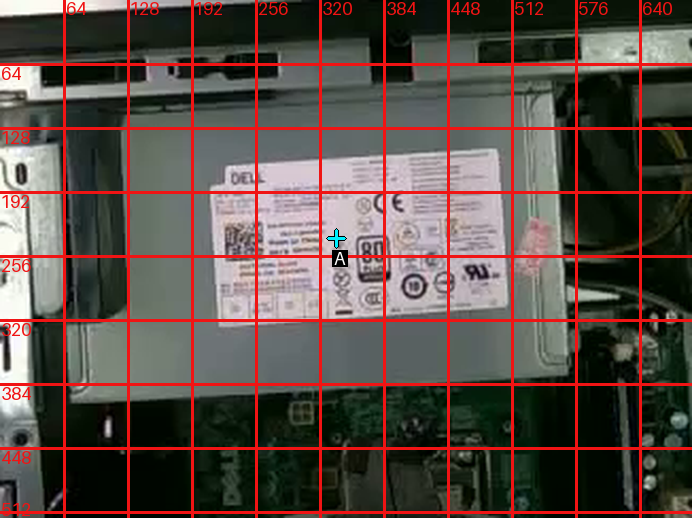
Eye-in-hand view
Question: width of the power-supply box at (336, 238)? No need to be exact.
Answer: About 8 cm

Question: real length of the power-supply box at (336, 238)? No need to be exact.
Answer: About 11 cm

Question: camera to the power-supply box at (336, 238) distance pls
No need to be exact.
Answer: About 22 cm

